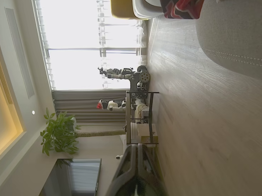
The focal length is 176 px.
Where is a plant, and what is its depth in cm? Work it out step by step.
Position in the image: (60, 134)
Endpoints: (58, 152), (60, 112)
Size in the image = √((60 − 58)² + (152 − 112)²) = 40 px
Actual size ≈ 91.4 cm
Distance = focal length × actual size / size in the image = 176 × 91.4 / 40 = 402.2 cm
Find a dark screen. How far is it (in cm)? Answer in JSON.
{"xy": [65, 195], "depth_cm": 255.1}
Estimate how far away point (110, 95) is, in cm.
414.0
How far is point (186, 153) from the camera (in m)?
1.444
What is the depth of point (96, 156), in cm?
336.8
